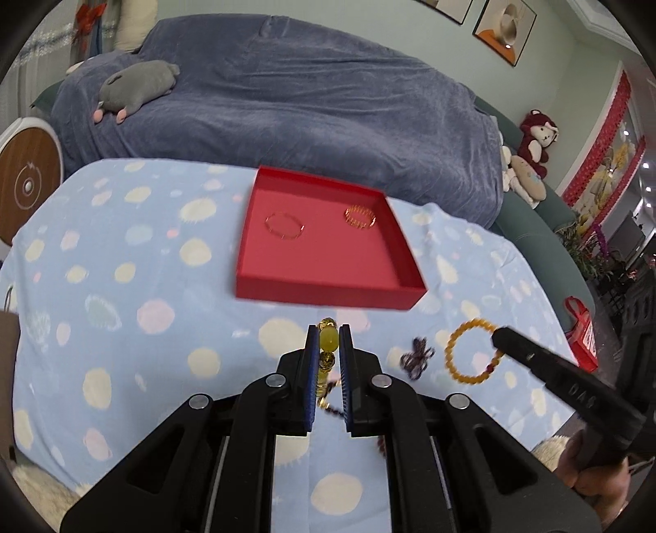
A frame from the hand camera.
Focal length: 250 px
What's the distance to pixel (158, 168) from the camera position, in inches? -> 16.0 in.
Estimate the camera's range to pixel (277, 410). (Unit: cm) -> 6.5 cm.
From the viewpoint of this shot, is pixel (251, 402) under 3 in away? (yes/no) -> Yes.
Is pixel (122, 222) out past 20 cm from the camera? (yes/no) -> Yes.
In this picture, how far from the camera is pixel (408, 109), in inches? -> 43.8 in.
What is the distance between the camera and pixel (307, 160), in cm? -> 86.4 cm.
